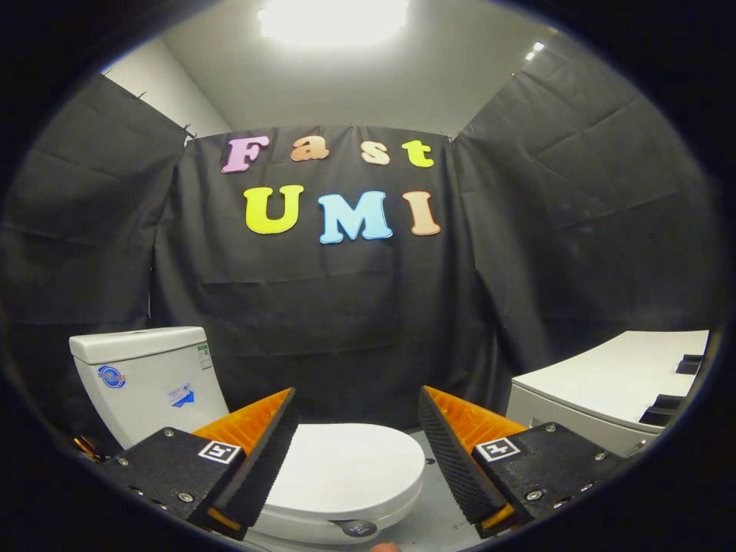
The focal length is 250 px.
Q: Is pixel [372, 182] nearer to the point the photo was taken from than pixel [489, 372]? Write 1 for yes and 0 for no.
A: 0
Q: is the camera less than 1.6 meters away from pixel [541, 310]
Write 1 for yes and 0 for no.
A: 1
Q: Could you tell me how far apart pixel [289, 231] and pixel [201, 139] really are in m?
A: It's about 1.15 meters.
